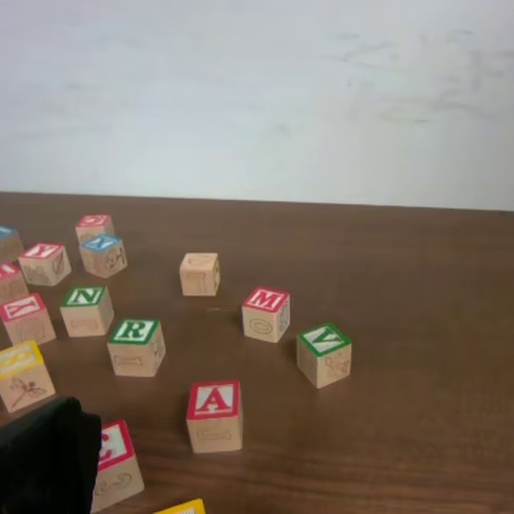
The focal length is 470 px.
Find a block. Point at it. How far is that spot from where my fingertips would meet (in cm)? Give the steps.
Where the fingertips would meet: pixel (312, 426), depth ≈ 9.5 cm
Block: pixel (213, 407), depth ≈ 27.8 cm
Ahead = object depth − fingertip depth = 27.8 − 9.5 = 18.3 cm
Right of the fingertips ≈ -6.0 cm
Down from the fingertips ≈ 5.7 cm
Total distance = √(ahead² + right² + down²) = √(18.3² + (-6.0)² + 5.7²) = 20.1 cm
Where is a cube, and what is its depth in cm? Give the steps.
Pixel: (267, 306)
Edges: (266, 289), (266, 340)
Size in pixels = 340 − 289 = 51 px
Physical size ≈ 4.2 cm
Distance from the camera = focal length × physical size ÷ size in pixels = 470 × 4.2 ÷ 51 = 38.7 cm
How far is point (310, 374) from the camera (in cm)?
33.6
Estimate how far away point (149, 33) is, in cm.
54.0
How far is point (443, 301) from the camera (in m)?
0.430
